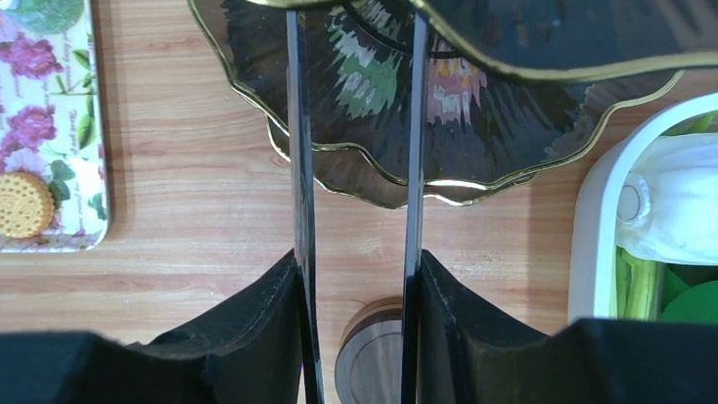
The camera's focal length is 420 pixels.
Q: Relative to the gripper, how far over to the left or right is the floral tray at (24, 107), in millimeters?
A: 236 mm to the left
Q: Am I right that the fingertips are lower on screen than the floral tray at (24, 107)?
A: yes
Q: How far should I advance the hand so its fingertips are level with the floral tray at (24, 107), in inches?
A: approx. 6.5 in
